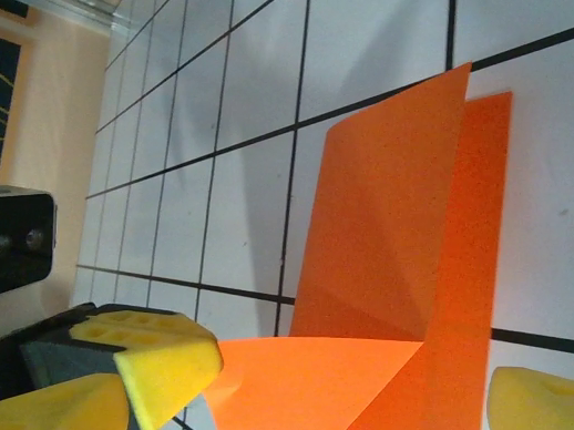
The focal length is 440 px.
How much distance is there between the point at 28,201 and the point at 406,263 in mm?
165

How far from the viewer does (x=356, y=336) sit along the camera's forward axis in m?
0.174

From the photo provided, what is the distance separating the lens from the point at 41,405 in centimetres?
7.6

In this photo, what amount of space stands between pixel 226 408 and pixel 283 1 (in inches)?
9.78

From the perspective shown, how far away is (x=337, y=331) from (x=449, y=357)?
0.048 metres

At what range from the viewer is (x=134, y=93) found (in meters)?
0.537

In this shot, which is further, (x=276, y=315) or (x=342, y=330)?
(x=276, y=315)

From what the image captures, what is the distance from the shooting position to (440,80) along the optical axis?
166 mm

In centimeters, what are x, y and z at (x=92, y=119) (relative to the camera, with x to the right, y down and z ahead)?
(-32.6, -16.0, 74.3)

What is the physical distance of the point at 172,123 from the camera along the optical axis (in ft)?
1.374

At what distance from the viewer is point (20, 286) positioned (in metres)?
0.192

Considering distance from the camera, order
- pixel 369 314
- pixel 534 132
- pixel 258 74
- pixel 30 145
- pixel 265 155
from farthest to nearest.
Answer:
pixel 30 145 → pixel 258 74 → pixel 265 155 → pixel 369 314 → pixel 534 132

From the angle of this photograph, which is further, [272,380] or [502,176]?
[272,380]

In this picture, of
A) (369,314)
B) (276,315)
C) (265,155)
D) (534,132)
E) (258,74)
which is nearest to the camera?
(534,132)

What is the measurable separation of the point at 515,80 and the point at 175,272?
0.284 metres

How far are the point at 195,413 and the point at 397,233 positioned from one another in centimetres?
21.3

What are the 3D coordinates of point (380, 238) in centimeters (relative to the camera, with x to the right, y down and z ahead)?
(3.7, 1.0, 17.4)

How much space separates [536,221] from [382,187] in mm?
59

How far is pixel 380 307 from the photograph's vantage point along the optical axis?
0.166 metres

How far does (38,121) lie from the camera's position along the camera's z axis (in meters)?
0.704

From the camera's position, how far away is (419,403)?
163 mm

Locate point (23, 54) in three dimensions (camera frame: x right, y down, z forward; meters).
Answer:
(-0.414, -0.251, 0.700)

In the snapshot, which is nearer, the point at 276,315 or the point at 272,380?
the point at 272,380
